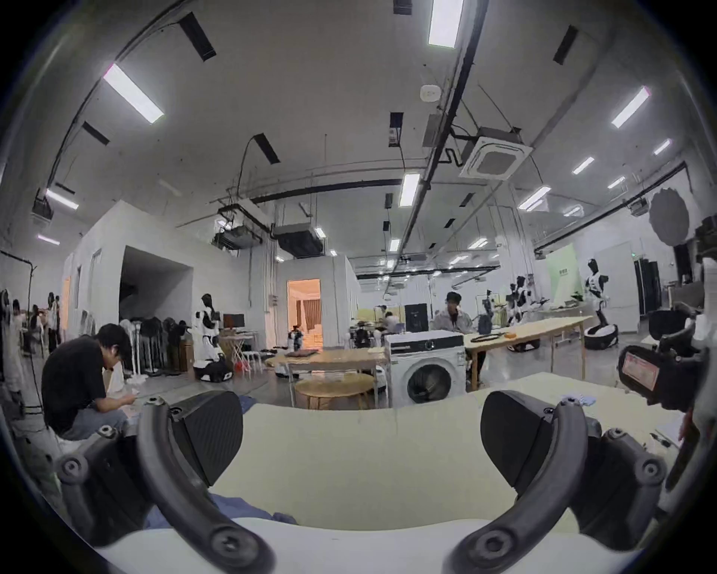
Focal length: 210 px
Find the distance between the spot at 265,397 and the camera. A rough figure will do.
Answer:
253 cm
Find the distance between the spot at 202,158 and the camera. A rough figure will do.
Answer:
407 cm
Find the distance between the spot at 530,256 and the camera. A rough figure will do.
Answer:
551 cm
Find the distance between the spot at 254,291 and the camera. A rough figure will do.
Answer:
601 cm
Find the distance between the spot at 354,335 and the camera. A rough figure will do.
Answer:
298 cm
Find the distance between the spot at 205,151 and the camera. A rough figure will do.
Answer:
389 cm
